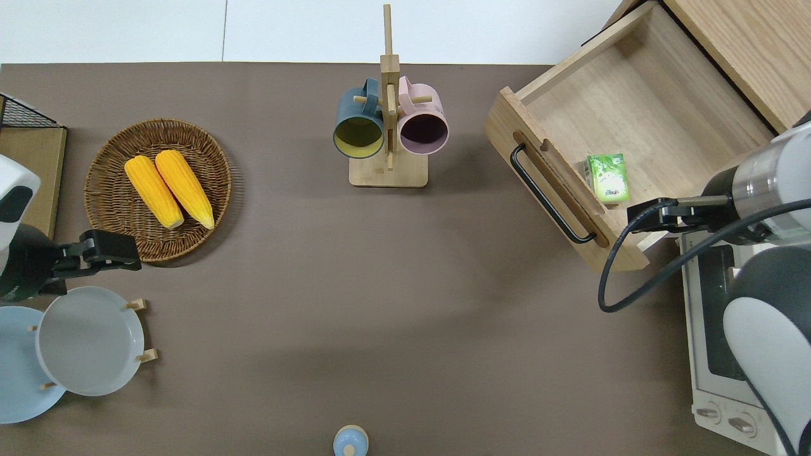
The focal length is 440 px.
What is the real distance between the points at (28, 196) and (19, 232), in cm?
4.6
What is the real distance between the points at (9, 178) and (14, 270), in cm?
8.1
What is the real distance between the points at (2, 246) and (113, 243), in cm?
10.4
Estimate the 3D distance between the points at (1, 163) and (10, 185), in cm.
2.2
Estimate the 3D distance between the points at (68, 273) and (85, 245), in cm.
4.0
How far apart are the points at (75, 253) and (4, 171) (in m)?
0.108
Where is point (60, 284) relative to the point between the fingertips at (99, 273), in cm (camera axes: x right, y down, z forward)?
-4.1, 1.1, -0.7
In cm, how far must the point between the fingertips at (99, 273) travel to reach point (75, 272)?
8.6
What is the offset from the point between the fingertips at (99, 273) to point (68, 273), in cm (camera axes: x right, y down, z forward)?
2.8, -0.9, -8.4
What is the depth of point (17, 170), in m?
0.346
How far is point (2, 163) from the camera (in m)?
0.346
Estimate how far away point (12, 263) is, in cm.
36.4
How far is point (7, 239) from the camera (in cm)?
34.9
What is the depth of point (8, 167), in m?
0.345
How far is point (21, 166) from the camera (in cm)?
35.2
